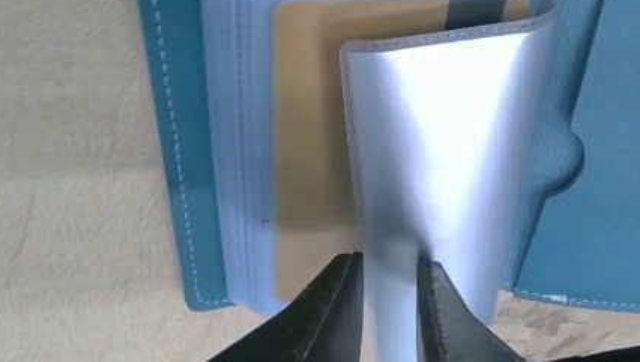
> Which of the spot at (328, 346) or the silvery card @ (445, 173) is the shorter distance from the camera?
The spot at (328, 346)
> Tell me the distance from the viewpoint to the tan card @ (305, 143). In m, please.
0.148 m
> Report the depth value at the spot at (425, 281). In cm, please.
12.2 cm
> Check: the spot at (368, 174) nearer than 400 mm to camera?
Yes
